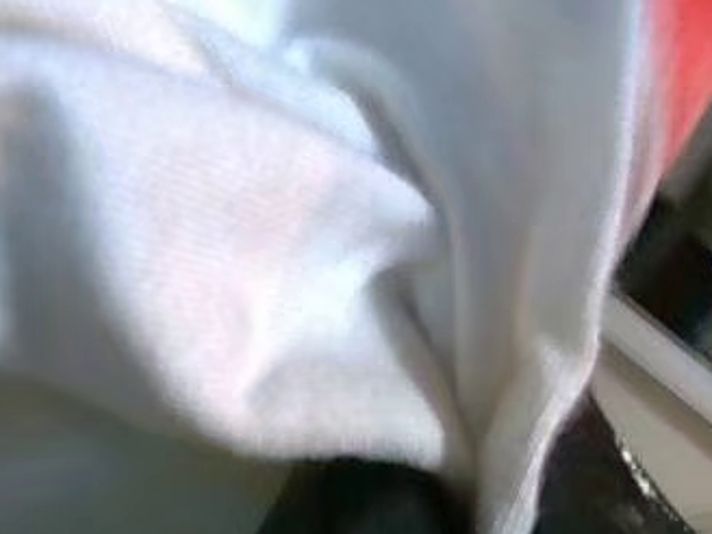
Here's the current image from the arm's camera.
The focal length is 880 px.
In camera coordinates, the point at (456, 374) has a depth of 7.2 centimetres.
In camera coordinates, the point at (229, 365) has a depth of 6.5 centimetres.
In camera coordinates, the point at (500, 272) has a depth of 7.4 centimetres.
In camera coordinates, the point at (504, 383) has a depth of 6.9 centimetres.
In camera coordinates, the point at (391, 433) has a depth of 6.6 centimetres.
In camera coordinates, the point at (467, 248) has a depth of 7.6 centimetres.
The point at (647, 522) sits 6.1 centimetres from the camera.
